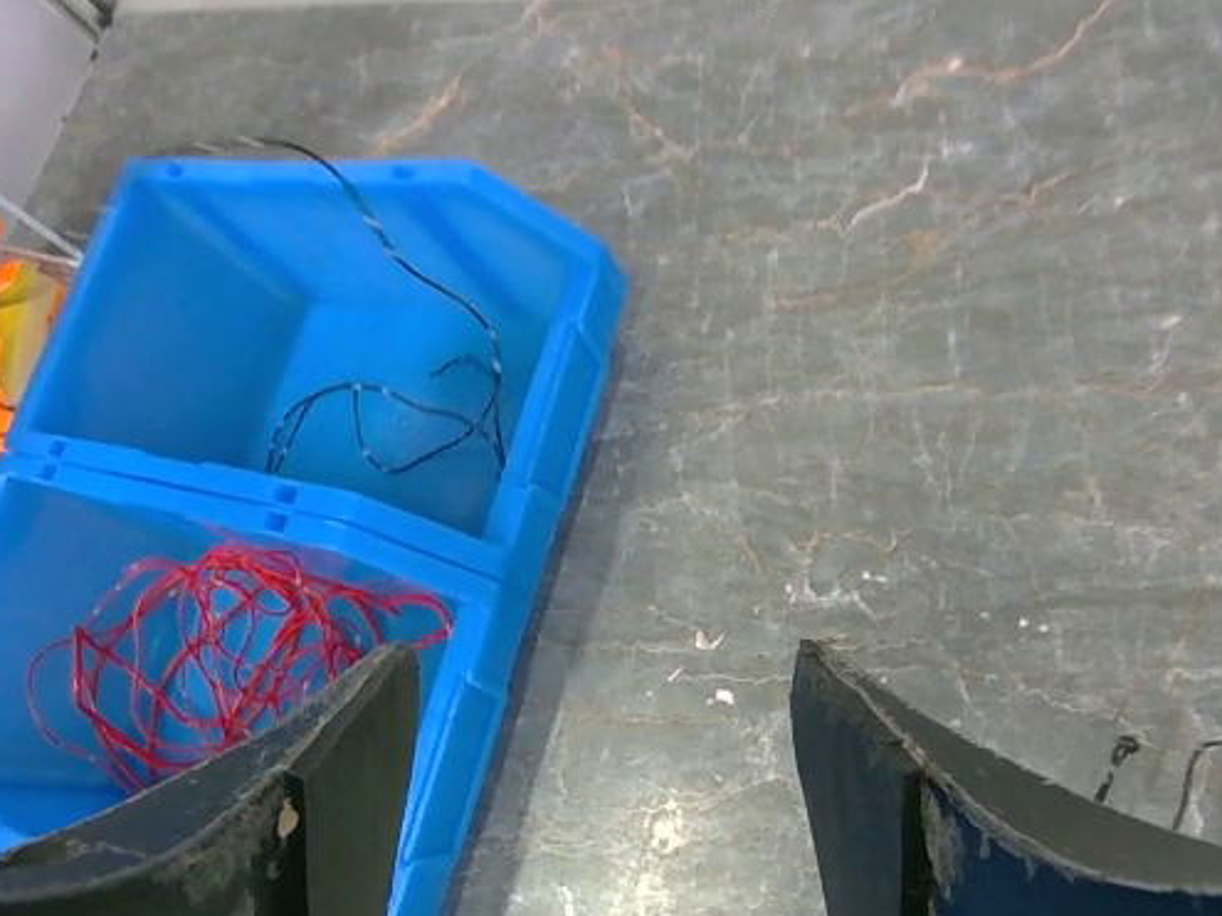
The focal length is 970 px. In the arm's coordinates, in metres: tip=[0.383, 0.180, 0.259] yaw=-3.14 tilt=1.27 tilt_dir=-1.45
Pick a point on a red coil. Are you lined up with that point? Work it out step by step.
Red coil: pixel (265, 630)
Going straight down, the gripper lands at: (840, 812)
Error right in the image: about -0.274 m
Error up in the image: about 0.100 m
Image right, in the arm's axes = (cos(yaw), sin(yaw)) = (cos(-3.14), sin(-3.14)) = (-1.000, -0.002)
Image up, in the arm's axes = (-sin(yaw), cos(yaw)) = (0.002, -1.000)
Move = error right * image right + error up * image up = -0.274 * (-1.000, -0.002) + 0.100 * (0.002, -1.000) = (0.274, -0.099) m
Target = tip + move = (0.383, 0.180) + (0.274, -0.099) = (0.657, 0.081) m
Distance to move = sqrt(0.274^2 + (-0.099)^2) = 0.291 m
Lined up (within 0.02 m)? 0.291 >= 0.02, so no
